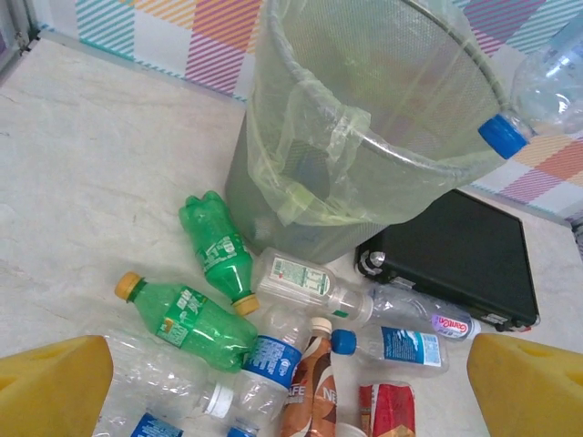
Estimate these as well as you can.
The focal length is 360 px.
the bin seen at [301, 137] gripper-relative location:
0.01 metres to the right, 0.01 metres up, 0.21 metres forward.
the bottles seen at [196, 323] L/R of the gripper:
Left.
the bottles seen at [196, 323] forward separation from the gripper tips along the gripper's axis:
0.22 metres.
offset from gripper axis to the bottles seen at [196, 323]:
0.09 metres to the left, 0.19 metres down.
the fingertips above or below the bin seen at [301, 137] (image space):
Below.
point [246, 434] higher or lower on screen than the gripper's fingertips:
Lower.
